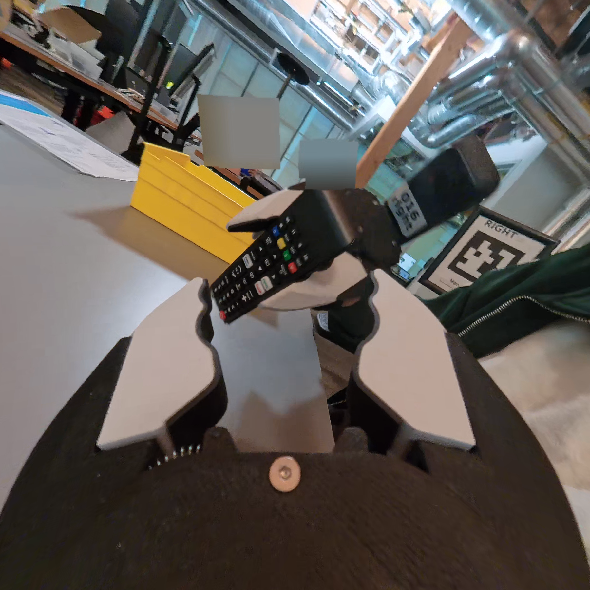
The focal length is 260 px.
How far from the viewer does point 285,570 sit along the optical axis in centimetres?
3.9

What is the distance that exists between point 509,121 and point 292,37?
11.504 ft

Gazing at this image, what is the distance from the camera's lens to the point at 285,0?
3571 mm

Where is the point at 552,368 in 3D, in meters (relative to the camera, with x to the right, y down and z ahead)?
(0.254, 0.073, 0.268)

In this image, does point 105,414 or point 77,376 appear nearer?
point 105,414

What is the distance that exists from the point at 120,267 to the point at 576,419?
1.486ft

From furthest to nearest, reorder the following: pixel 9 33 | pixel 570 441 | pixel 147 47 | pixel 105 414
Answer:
1. pixel 9 33
2. pixel 147 47
3. pixel 570 441
4. pixel 105 414

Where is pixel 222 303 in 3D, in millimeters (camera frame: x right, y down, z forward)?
(-69, 9, 247)

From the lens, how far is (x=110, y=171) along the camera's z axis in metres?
0.503

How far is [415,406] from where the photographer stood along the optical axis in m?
0.067

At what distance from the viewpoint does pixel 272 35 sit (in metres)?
4.405

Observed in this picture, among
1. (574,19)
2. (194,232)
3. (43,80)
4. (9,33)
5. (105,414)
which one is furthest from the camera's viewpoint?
(43,80)

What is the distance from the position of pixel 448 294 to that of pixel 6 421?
1.610 ft

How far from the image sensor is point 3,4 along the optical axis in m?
0.240

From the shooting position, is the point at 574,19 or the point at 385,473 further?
the point at 574,19

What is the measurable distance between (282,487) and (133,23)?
23.671ft

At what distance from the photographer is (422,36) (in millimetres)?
2374

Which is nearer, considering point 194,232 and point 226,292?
point 226,292

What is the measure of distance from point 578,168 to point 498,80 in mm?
1137

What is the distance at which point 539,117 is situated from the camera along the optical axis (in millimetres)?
2207

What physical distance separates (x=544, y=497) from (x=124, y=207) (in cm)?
51.3

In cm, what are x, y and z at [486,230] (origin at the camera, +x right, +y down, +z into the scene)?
(62.3, -21.2, 88.1)

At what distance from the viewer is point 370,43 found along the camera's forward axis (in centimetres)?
362.2
